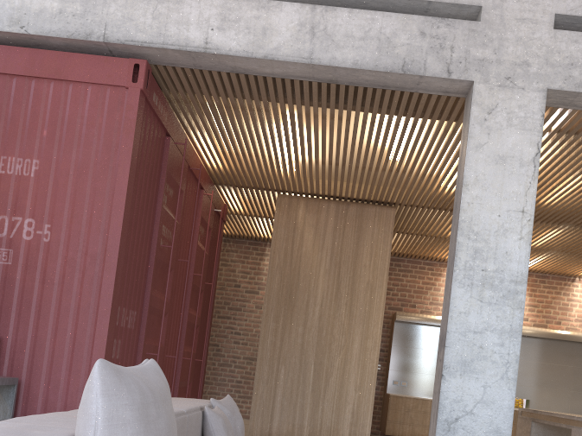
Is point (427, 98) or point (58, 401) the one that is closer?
point (58, 401)

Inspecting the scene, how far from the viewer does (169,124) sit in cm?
686

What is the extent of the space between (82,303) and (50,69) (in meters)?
1.77

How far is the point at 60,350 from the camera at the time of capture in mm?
5498

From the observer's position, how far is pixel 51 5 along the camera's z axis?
5913mm

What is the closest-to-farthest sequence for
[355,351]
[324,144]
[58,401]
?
[58,401] < [324,144] < [355,351]

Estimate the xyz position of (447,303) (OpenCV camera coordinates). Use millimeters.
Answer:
(1132, 616, 5439)

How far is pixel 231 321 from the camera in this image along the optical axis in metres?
13.2

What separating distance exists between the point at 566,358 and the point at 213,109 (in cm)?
831

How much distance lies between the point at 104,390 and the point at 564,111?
5201mm

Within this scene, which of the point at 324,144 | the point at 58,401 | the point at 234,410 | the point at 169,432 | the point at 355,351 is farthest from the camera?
the point at 355,351

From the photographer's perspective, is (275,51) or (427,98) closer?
(275,51)

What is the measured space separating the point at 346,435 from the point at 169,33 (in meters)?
5.26

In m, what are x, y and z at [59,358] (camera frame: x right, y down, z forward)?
(-1.70, 1.03, 5.48)

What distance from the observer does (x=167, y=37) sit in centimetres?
582

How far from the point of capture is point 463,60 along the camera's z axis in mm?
5689

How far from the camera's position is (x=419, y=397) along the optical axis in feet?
38.7

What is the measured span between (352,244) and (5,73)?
472 centimetres

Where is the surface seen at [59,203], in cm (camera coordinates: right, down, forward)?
(-172, -10, 572)

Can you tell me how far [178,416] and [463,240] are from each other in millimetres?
3051

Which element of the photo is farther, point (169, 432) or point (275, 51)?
point (275, 51)

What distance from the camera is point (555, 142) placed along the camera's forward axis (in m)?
6.68

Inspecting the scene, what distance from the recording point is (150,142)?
635 cm
